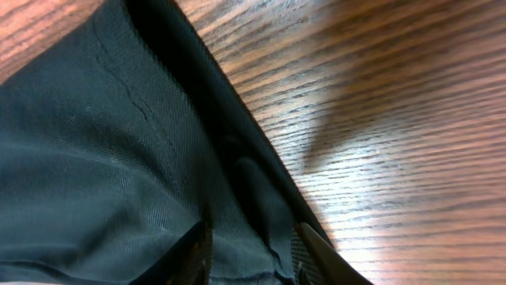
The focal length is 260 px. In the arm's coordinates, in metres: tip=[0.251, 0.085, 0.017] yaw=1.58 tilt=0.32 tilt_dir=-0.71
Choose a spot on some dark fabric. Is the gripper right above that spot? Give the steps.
Dark fabric: pixel (134, 143)
Where the gripper would land: (261, 192)
Error right in the image ≈ -0.056 m
Error up in the image ≈ 0.018 m
Image right, in the arm's axes = (cos(yaw), sin(yaw)) = (cos(1.58), sin(1.58)) = (-0.009, 1.000)
Image up, in the arm's axes = (-sin(yaw), cos(yaw)) = (-1.000, -0.009)
Move = error right · image right + error up · image up = -0.056 · (-0.009, 1.000) + 0.018 · (-1.000, -0.009) = (-0.017, -0.056) m
New position = tip + move = (0.251, 0.085) + (-0.017, -0.056) = (0.234, 0.029) m
Length of the move = √((-0.017)² + (-0.056)²) = 0.059 m
Lined up (within 0.02 m)? 0.059 ≥ 0.02, so no
